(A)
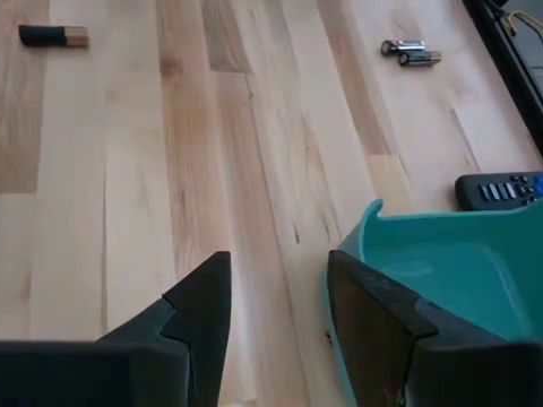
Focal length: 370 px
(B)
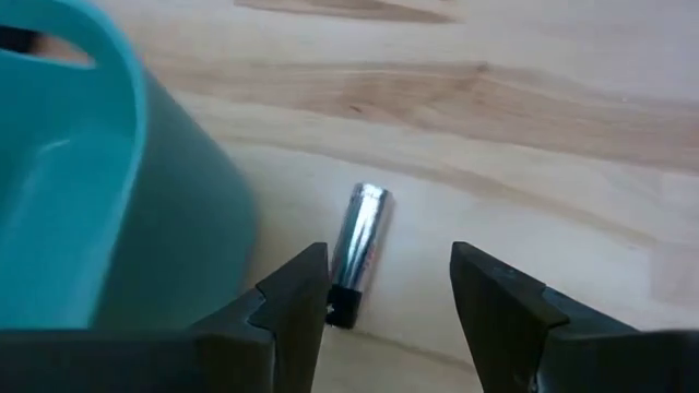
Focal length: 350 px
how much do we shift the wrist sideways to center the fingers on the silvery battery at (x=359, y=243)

0.4 inches left

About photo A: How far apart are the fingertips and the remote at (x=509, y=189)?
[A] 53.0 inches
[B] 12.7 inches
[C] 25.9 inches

B

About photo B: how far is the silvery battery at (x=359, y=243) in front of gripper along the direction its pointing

0.7 inches

